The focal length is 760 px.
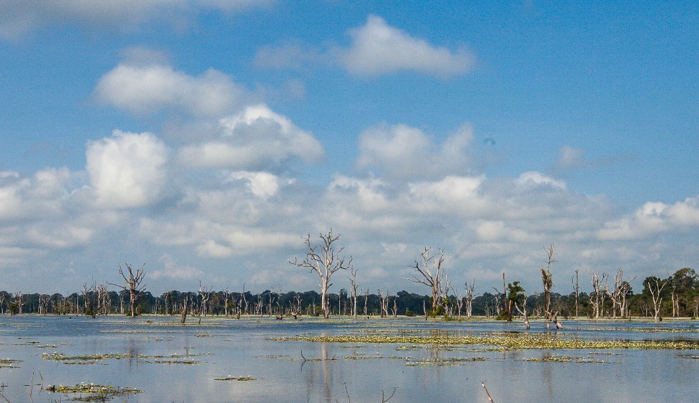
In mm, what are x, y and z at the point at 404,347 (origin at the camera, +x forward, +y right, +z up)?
(43680, 3030, -8444)

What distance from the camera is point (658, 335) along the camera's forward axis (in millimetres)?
62570

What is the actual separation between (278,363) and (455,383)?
351 inches

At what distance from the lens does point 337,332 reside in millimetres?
64804

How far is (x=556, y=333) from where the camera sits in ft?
215

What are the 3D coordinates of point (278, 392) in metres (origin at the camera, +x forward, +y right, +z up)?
(21.66, -2.07, -5.58)

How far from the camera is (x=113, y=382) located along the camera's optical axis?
23.2 m

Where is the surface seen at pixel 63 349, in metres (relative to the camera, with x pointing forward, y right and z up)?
(38.87, -15.40, -7.99)

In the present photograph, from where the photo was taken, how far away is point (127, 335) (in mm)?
56232

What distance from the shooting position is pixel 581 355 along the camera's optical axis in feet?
125

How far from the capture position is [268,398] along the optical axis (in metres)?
20.4

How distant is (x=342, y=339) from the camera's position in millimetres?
51244

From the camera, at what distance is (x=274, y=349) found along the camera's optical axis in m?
39.9

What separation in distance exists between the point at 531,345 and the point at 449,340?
7.73 metres

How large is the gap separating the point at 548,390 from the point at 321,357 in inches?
549

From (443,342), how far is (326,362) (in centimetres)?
1861
